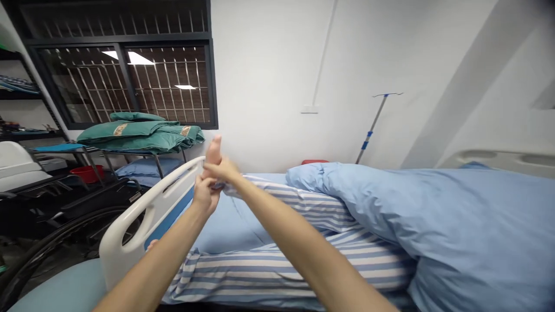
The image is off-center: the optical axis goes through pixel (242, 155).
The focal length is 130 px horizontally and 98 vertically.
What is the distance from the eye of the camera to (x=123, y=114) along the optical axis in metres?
0.706

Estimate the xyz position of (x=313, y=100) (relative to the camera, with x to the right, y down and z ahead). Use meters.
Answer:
(0.452, -0.468, 0.859)

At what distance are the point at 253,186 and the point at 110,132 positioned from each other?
0.847 metres

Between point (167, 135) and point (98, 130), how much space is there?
33.7 centimetres

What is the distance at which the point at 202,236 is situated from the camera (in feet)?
1.673

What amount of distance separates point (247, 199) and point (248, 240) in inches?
13.50

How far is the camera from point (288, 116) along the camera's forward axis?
977 mm

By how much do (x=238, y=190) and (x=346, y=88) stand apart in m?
0.953

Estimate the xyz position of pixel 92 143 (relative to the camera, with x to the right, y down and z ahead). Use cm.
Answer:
(-86.0, -8.7, 77.0)

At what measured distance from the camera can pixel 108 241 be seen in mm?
328

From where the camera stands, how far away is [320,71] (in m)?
0.775

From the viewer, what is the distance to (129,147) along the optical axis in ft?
2.582

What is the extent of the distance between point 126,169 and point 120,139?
0.361m

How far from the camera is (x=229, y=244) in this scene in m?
0.486

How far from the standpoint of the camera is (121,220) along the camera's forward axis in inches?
13.97

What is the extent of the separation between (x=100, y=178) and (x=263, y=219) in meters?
1.172

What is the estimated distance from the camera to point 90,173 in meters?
1.068

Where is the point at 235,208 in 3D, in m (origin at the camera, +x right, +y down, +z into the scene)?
(-0.035, 0.337, 0.642)
